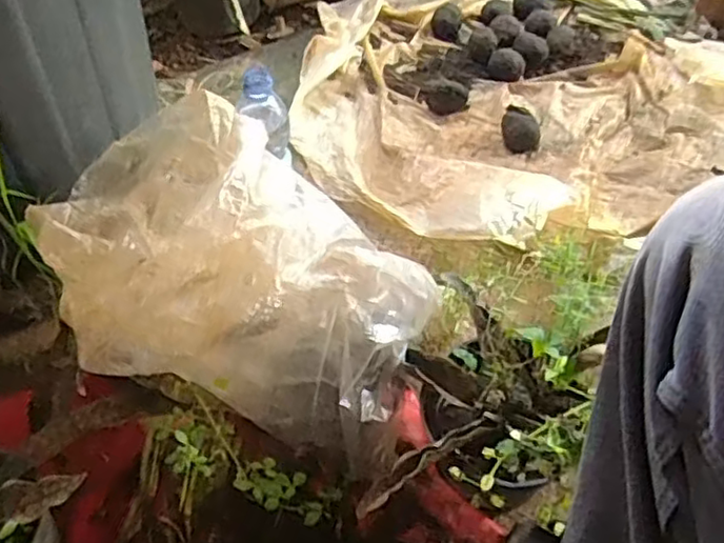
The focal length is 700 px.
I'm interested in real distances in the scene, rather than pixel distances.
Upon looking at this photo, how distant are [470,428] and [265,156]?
11.20 inches

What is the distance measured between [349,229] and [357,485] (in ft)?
0.869

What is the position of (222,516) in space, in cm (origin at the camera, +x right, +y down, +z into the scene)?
(-13.4, 23.5, 66.4)

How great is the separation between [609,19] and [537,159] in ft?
1.205

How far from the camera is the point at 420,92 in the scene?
106.4 centimetres

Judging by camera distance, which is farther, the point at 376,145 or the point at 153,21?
the point at 153,21

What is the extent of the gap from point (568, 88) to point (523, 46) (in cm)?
9.6

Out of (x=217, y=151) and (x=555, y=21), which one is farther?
(x=555, y=21)

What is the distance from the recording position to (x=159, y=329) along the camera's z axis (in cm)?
54.6

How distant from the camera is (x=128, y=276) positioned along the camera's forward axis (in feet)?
1.772

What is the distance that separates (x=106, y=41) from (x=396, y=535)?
1.790 feet

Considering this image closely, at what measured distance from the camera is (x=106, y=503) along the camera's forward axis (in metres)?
0.685

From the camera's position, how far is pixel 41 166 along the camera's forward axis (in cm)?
64.3

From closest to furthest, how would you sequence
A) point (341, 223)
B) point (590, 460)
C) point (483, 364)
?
point (590, 460), point (341, 223), point (483, 364)

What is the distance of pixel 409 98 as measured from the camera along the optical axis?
1.061 meters

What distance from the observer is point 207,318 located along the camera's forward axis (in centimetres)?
54.4

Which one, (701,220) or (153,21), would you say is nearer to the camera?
(701,220)

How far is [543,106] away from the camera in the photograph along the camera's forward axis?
1.050 meters

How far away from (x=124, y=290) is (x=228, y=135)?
155 mm

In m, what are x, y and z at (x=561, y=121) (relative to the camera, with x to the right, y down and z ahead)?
(0.291, -0.219, 1.033)

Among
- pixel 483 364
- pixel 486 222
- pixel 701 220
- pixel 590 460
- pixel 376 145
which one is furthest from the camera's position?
pixel 376 145

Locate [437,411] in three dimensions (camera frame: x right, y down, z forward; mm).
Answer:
(68, 127, 635)

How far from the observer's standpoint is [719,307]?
35.4cm
